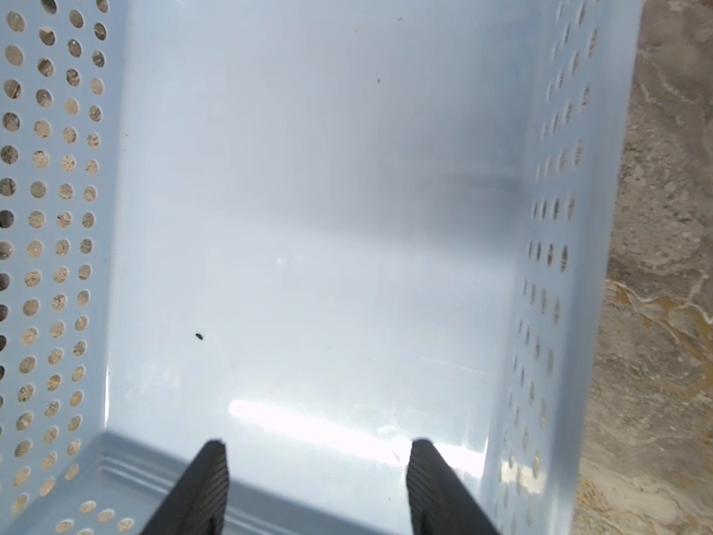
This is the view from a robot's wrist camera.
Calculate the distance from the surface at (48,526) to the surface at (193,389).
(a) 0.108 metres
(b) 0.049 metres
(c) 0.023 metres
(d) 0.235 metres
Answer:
a
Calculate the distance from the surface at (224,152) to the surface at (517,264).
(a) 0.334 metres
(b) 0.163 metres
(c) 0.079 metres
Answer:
b
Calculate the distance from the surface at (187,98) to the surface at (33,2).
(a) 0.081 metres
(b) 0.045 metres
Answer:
a
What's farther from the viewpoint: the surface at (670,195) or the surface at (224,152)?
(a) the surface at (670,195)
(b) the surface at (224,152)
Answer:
b
